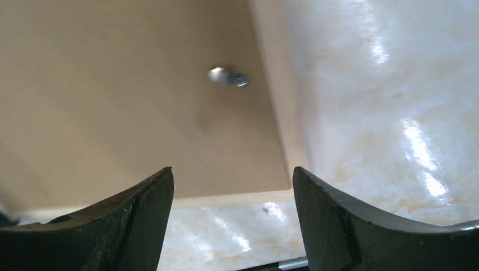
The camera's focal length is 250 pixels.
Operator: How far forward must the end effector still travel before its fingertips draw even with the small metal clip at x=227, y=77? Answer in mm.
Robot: roughly 39 millimeters
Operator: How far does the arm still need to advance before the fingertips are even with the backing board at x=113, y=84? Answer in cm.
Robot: roughly 4.7 centimeters
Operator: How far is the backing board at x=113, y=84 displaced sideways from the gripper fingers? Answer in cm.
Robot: 7.8 centimeters to the left
